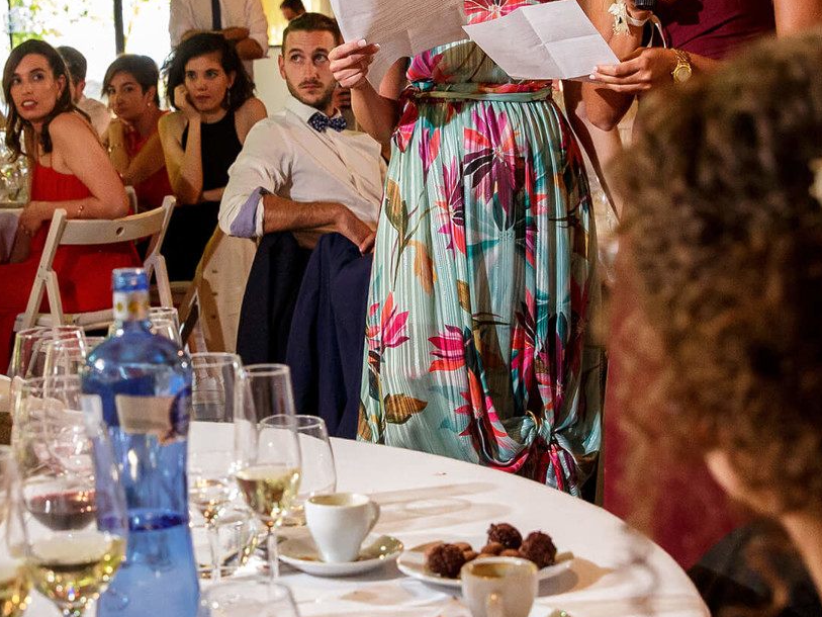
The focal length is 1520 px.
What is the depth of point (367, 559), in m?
1.570
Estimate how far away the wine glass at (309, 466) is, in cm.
167.4
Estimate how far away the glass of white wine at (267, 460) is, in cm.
153.6
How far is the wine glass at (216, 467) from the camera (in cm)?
157.0
